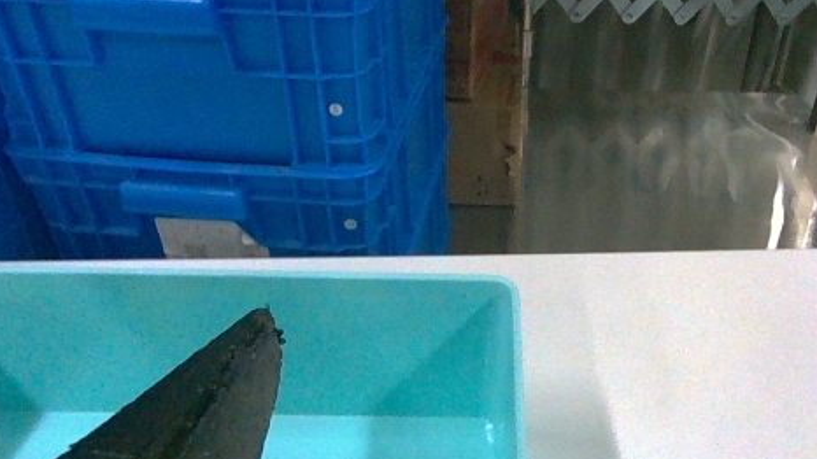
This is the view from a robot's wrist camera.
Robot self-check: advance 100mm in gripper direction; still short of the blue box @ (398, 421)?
yes

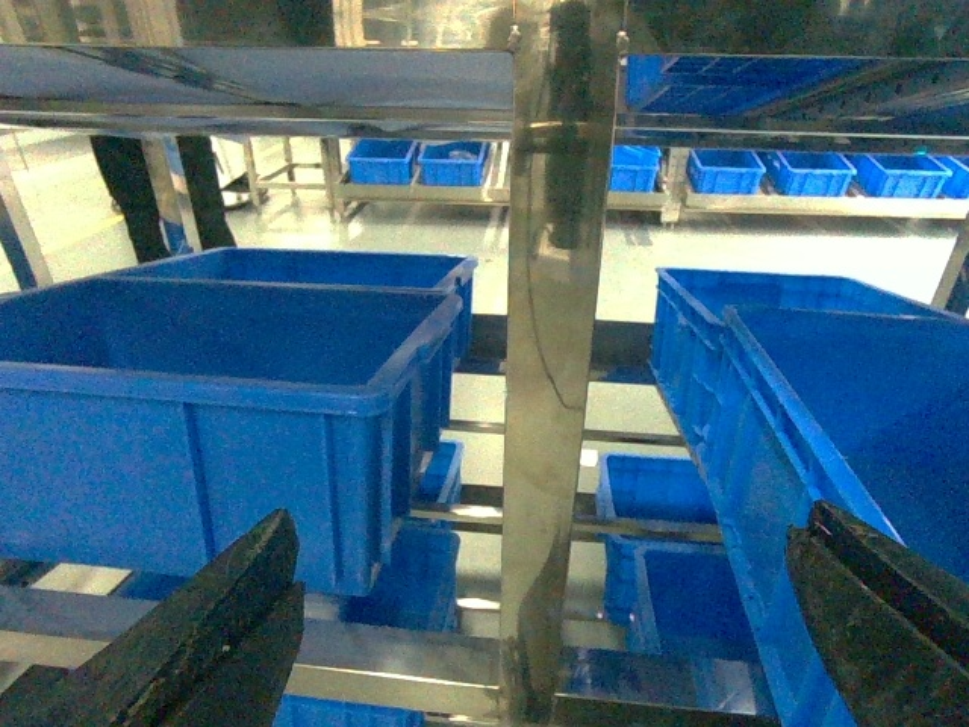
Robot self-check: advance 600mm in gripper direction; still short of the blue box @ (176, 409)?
no

